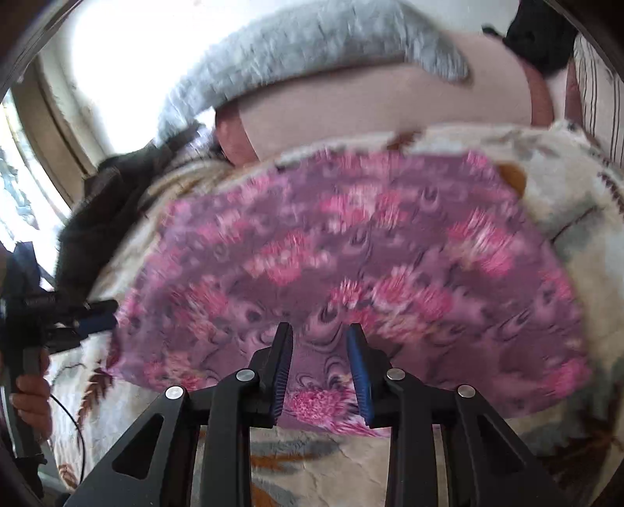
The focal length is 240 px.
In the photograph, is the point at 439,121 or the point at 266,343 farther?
the point at 439,121

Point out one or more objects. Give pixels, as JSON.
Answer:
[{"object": "dark garment", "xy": [109, 203]}]

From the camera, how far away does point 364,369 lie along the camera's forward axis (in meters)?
0.082

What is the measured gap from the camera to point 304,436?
0.123m

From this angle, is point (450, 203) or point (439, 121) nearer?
point (450, 203)

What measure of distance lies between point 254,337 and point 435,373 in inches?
4.77

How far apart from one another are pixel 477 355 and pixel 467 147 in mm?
308

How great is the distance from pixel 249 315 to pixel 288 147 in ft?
1.301

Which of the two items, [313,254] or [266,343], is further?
[313,254]

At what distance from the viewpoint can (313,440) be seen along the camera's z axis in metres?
0.121

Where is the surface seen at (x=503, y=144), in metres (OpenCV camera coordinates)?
(0.297, -0.195, 0.252)

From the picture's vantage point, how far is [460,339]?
0.121 meters

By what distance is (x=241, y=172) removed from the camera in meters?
0.427

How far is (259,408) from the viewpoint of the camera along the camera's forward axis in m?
0.065

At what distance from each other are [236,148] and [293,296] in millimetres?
442

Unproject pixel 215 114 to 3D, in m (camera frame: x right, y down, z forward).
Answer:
(-0.229, -0.350, 0.432)

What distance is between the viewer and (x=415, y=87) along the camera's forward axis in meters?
0.319

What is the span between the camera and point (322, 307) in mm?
162
